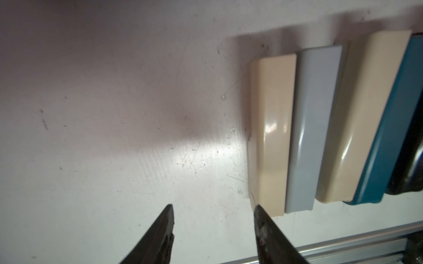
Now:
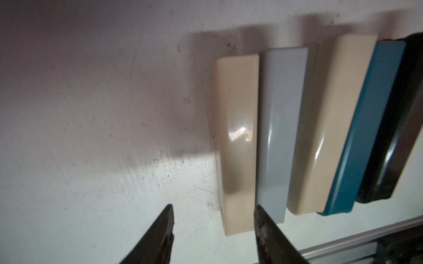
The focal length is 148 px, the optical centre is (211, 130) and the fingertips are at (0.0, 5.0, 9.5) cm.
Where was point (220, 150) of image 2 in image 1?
[255, 143]
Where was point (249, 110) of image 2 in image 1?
[284, 106]
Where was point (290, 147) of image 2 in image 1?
[321, 139]
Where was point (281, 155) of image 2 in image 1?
[313, 147]
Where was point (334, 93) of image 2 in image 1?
[366, 87]
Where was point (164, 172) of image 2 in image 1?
[200, 161]
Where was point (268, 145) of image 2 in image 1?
[300, 139]
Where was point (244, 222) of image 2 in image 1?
[275, 207]
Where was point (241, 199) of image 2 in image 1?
[273, 186]
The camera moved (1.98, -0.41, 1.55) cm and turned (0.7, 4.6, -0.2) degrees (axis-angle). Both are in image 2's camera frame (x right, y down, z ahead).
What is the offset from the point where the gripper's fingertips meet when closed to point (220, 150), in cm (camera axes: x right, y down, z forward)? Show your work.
Match in image 1: (255, 143)
Lens distortion: small
Without the rotation = (255, 143) rotated by (-0.7, -4.6, 0.2) degrees = (242, 145)
Parallax in x = 242 - 220 = 22 px
Pixels from centre = 242 - 211 = 31 px
Depth = (focal length * move right - pixels from centre * move ahead) / parallax = (148 * 1.98 - 31 * 1.55) / 22 = (293.04 - 48.05) / 22 = 244.99 / 22 = 11.1 cm
Right of the camera = (x - centre x) * depth / focal length = (220 - 211) * 11.1 / 148 = 0.7 cm
Down from the camera = (y - centre y) * depth / focal length = (150 - 130) * 11.1 / 148 = 1.5 cm
Offset = (right, down, depth) - fingertips = (0.7, 1.5, 11.1) - (0.0, 5.0, 9.5) = (0.7, -3.5, 1.6) cm
Is that point where the fingertips would close? no
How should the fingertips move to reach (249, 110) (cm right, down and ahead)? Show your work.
Match in image 1: (284, 106)
Lens distortion: small
Without the rotation = (284, 106) rotated by (-0.7, -4.6, 0.2) degrees = (270, 109)
Parallax in x = 270 - 249 = 21 px
Pixels from centre = 270 - 211 = 59 px
Depth = (focal length * move right - pixels from centre * move ahead) / parallax = (148 * 1.98 - 59 * 1.55) / 21 = (293.04 - 91.45) / 21 = 201.59 / 21 = 9.6 cm
Right of the camera = (x - centre x) * depth / focal length = (249 - 211) * 9.6 / 148 = 2.5 cm
Down from the camera = (y - centre y) * depth / focal length = (110 - 130) * 9.6 / 148 = -1.3 cm
Offset = (right, down, depth) - fingertips = (2.5, -1.3, 9.6) - (0.0, 5.0, 9.5) = (2.5, -6.3, 0.1) cm
Is that point where the fingertips would close? no
